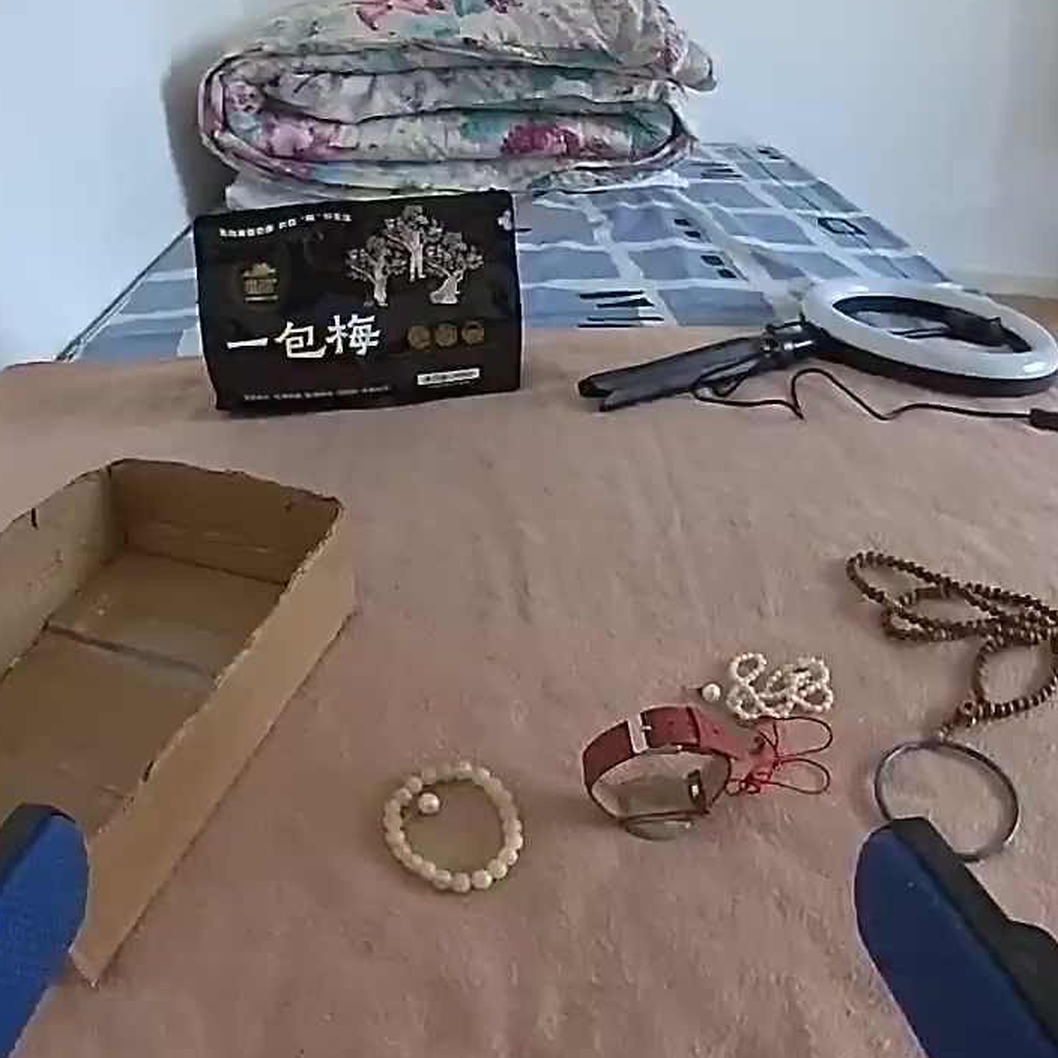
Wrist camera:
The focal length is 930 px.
For a product photo, which of the black snack bag at <355, 301> or the red-strap watch would need the bigger light tent? The black snack bag
Would turning the camera left swing it away from or toward the cardboard box at <122, 646>? Toward
